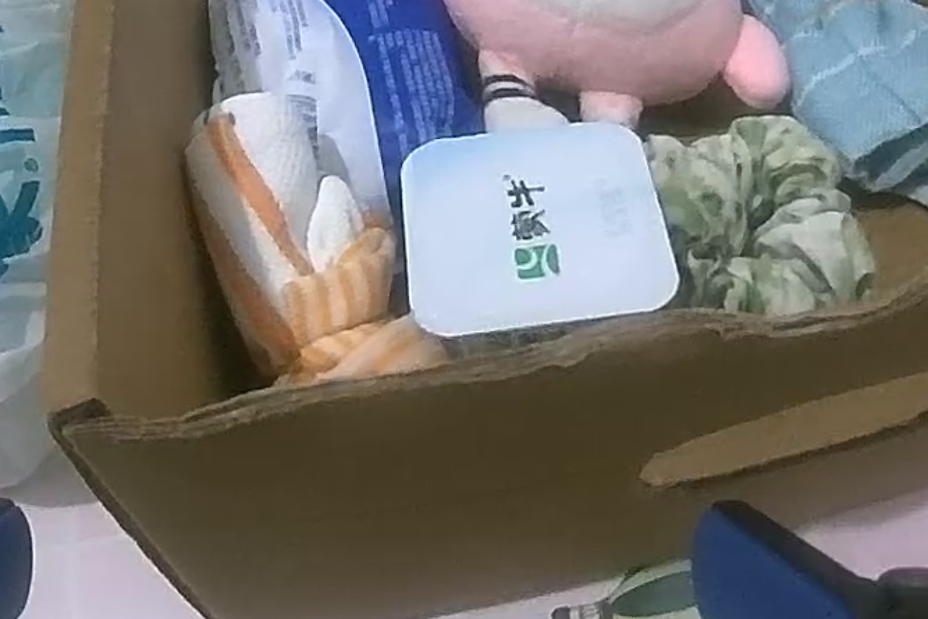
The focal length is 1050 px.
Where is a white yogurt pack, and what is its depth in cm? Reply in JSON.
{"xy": [530, 226], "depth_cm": 24.8}
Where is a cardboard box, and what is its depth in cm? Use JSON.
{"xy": [802, 448], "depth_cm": 21.4}
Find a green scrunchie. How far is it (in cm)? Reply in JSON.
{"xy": [760, 226], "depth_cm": 27.7}
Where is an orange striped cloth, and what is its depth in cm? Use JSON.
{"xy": [285, 241], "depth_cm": 26.3}
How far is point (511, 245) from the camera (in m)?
0.24
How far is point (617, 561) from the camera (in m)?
0.24
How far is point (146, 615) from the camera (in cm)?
26.8
